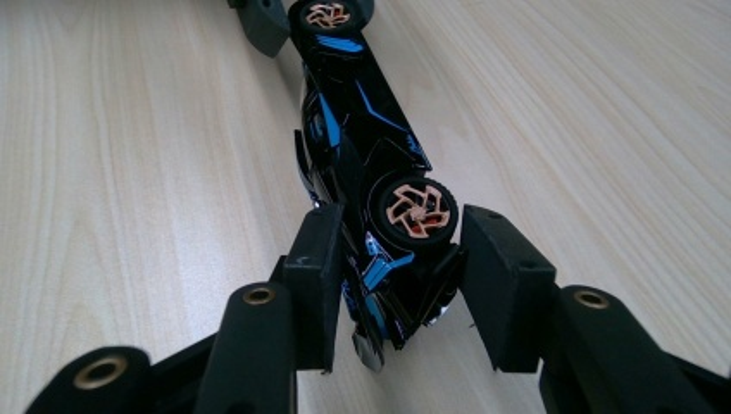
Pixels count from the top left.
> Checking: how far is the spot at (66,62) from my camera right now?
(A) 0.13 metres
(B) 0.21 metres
B
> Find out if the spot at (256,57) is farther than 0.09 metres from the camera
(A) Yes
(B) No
A
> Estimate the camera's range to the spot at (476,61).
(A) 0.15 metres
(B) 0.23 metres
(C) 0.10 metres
B
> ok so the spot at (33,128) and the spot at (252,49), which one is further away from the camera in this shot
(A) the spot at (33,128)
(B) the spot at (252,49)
B
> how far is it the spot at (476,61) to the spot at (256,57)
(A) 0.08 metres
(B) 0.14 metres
B
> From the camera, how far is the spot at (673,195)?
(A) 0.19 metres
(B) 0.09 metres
A
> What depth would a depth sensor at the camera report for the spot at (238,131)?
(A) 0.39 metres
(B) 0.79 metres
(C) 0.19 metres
C
